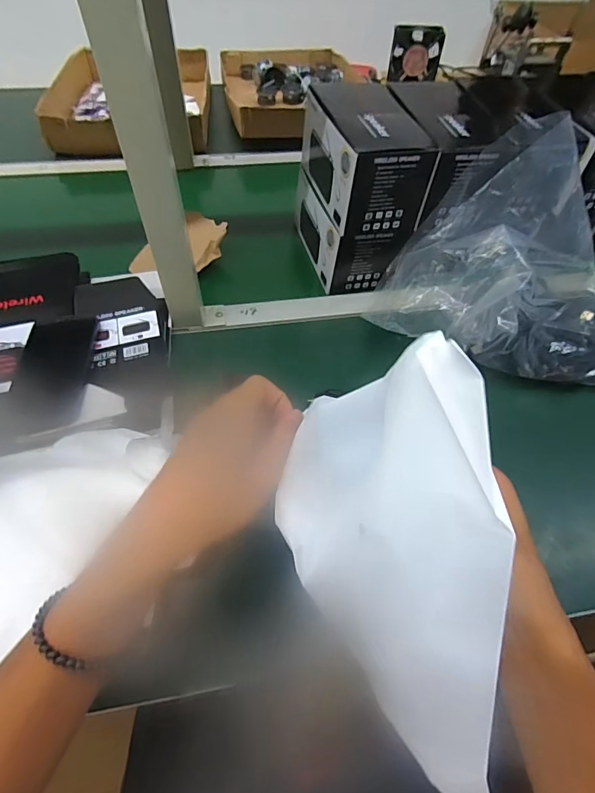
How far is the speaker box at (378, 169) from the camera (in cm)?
54.6
